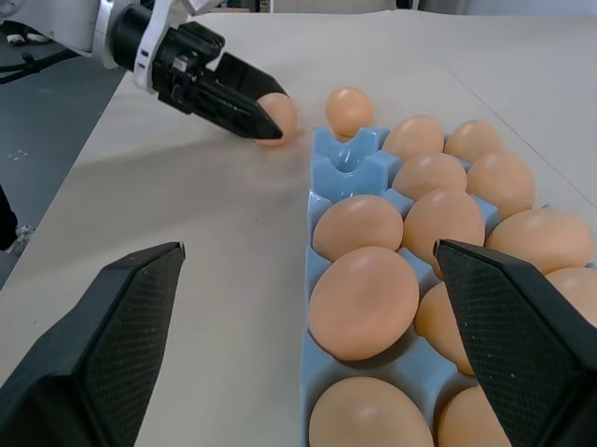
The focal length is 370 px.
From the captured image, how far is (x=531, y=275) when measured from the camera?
73 mm

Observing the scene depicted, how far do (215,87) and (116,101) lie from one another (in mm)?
167

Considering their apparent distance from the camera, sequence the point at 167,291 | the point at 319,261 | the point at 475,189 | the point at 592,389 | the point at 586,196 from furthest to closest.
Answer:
1. the point at 586,196
2. the point at 475,189
3. the point at 319,261
4. the point at 167,291
5. the point at 592,389

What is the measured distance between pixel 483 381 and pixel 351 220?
110 mm

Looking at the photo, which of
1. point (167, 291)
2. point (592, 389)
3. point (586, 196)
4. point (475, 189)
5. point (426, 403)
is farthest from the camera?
point (586, 196)

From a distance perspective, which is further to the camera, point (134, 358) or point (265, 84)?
point (265, 84)

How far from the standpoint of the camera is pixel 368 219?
0.182 metres

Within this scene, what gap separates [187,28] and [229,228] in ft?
0.517

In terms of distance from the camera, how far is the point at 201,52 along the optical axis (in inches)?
10.69

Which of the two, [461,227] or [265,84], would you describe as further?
[265,84]

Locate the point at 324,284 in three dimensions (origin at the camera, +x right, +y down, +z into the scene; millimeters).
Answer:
(13, 26, 155)

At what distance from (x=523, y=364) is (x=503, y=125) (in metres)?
0.365

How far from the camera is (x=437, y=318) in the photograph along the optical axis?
0.499ft

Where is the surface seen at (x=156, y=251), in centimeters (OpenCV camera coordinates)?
(-3.4, 0.7, 9.0)

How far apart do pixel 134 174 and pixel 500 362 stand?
280mm

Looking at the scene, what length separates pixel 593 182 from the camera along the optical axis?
29.6 centimetres

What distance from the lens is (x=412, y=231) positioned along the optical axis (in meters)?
0.188

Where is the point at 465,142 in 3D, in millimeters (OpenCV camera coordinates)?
(120, -56, 256)

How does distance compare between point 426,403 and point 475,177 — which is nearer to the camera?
point 426,403

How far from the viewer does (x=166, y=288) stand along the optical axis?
8.9 cm

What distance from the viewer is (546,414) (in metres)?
0.062

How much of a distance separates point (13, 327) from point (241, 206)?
150mm

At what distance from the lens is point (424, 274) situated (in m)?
0.173
